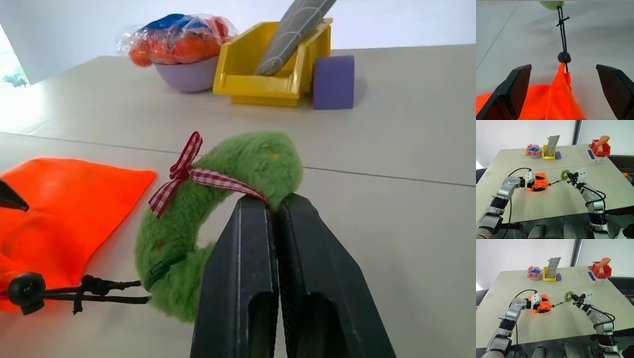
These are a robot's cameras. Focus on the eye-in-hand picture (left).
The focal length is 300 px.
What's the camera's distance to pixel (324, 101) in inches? 15.7 inches
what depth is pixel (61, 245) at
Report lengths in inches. 9.2 inches
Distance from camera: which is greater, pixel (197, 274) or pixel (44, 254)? pixel (44, 254)
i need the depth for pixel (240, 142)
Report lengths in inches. 4.0 inches
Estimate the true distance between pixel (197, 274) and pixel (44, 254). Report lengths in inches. 7.4 inches
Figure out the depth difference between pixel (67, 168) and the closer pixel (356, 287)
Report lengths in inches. 10.3 inches
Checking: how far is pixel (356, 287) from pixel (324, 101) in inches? 14.6 inches
